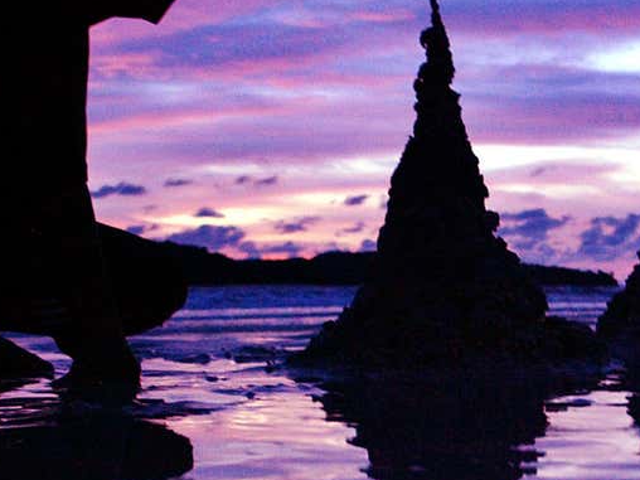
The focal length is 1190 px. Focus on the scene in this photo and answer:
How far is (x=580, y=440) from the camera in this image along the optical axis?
445 cm

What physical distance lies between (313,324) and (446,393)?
1596 cm

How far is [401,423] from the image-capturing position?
16.7ft

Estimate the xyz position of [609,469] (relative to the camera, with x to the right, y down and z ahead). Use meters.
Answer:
(0.91, 0.73, 3.70)

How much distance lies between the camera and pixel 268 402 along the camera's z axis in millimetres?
6147

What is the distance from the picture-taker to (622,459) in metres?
3.91

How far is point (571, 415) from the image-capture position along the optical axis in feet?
17.7

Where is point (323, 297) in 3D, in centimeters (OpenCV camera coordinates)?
(18, 270, 5450)

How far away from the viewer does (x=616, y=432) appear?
4.66m

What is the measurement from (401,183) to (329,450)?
5.29 meters

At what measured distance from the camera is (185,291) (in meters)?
5.50

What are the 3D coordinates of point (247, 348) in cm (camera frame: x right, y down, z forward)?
(-75, 115, 1248)

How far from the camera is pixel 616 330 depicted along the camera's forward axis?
15.1 meters

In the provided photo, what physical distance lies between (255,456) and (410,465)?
55cm

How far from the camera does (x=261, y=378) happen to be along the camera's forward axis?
26.5 ft

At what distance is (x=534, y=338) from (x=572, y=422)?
12.5 ft
